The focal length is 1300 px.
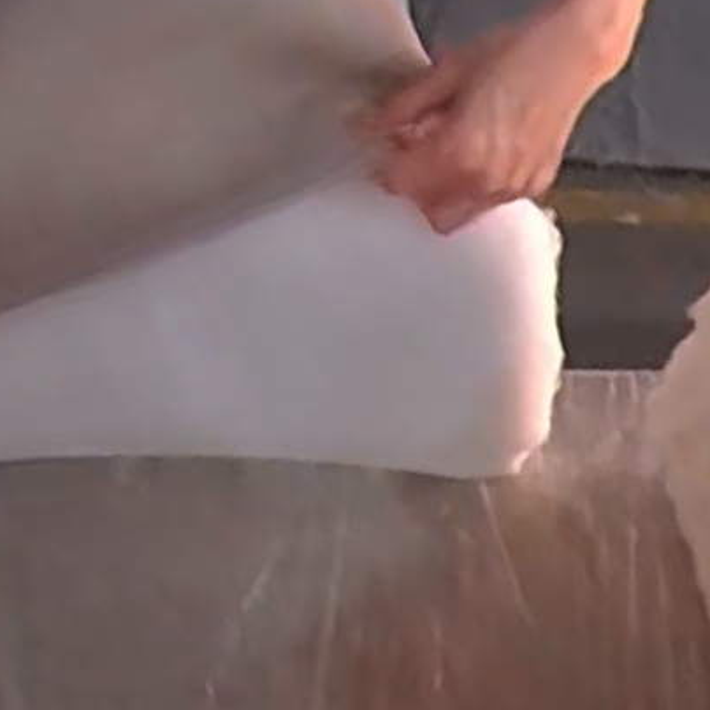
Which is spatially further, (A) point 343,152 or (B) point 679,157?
(B) point 679,157

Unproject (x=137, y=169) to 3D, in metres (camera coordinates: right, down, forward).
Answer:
(-0.137, -0.117, 0.842)

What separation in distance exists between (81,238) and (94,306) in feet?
0.378

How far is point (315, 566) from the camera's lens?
80.3 cm

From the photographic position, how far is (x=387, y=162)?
71.2 centimetres

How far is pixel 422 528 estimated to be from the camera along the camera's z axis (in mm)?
822

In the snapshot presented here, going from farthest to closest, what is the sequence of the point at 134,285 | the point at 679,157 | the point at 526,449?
the point at 679,157
the point at 526,449
the point at 134,285

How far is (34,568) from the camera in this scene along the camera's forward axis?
0.811 meters

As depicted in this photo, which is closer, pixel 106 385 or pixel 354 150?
pixel 354 150

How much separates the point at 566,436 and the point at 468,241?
21.1 cm

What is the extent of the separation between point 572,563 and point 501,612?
57 mm

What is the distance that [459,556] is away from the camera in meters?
0.809

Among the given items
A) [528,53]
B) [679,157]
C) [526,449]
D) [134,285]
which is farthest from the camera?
[679,157]

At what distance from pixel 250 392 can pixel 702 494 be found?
290mm

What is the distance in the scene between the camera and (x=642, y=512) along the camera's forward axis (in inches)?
32.76

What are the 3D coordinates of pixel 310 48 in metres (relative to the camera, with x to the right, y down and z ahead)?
(-0.026, -0.179, 0.774)

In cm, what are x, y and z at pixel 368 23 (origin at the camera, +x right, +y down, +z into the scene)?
(0.8, -19.5, 77.7)

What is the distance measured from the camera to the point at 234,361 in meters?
0.801

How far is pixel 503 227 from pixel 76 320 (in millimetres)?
255

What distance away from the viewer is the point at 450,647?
77.4 cm

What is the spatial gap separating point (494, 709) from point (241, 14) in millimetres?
425

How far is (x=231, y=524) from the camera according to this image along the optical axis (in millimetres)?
828

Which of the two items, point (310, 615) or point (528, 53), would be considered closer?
point (528, 53)
